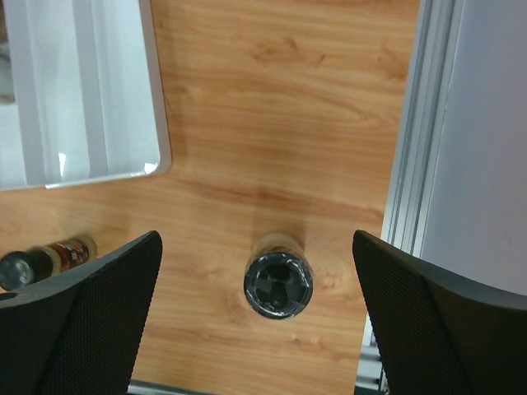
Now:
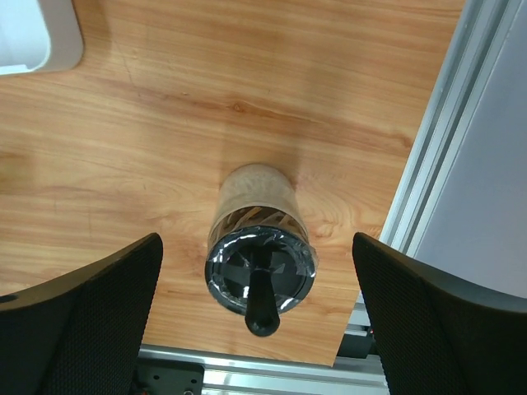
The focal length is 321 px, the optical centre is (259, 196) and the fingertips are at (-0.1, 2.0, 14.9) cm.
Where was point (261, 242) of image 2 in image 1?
[278, 261]
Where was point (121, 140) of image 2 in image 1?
[187, 217]
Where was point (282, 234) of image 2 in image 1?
[290, 258]
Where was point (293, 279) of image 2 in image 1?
[299, 289]
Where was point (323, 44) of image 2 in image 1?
[314, 155]
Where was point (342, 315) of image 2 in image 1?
[352, 361]
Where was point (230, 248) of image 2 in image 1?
[259, 266]
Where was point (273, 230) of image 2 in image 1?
[285, 255]
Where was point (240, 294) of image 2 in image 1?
[266, 300]
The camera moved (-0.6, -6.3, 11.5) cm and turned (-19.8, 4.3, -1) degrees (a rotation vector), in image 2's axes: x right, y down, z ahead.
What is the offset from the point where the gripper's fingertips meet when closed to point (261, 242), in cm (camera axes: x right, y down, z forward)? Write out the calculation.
Same point in image 1: (278, 261)
Lens distortion: small
With the camera's turn undone = (278, 261) rotated by (19.8, -4.3, 1) degrees = (253, 149)
Shift in y = 149 - 242 = -93 px
Pixels from centre = 149 - 196 = -47 px
Depth = (focal length * move down - pixels from centre * move ahead) / shift = (321 * (-6.3) - (-47) * 11.5) / (-93) = (-2022.3 - (-540.5)) / (-93) = -1481.8 / (-93) = 15.9 cm
Right of the camera = (x - centre x) * depth / focal length = (261 - 259) * 15.9 / 321 = 0.1 cm
Down from the camera = (y - centre y) * depth / focal length = (242 - 196) * 15.9 / 321 = 2.3 cm
Offset = (right, down, depth) - fingertips = (0.1, 2.3, 15.9) - (-0.1, 2.0, 14.9) = (0.2, 0.3, 1.0) cm
Between the fingers? yes
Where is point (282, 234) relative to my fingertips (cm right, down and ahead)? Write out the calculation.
Same point in image 1: (290, 258)
Lens distortion: small
With the camera's turn undone = (290, 258) rotated by (19.8, -4.3, 1) degrees = (265, 146)
Shift in y = 146 - 234 = -88 px
Pixels from centre = 146 - 196 = -50 px
Depth = (focal length * move down - pixels from centre * move ahead) / shift = (321 * (-6.3) - (-50) * 11.5) / (-88) = (-2022.3 - (-575)) / (-88) = -1447.3 / (-88) = 16.4 cm
Right of the camera = (x - centre x) * depth / focal length = (282 - 259) * 16.4 / 321 = 1.2 cm
Down from the camera = (y - centre y) * depth / focal length = (234 - 196) * 16.4 / 321 = 1.9 cm
Offset = (right, down, depth) - fingertips = (1.2, 1.9, 16.4) - (-0.1, 2.0, 14.9) = (1.3, -0.1, 1.5) cm
Between the fingers? maybe
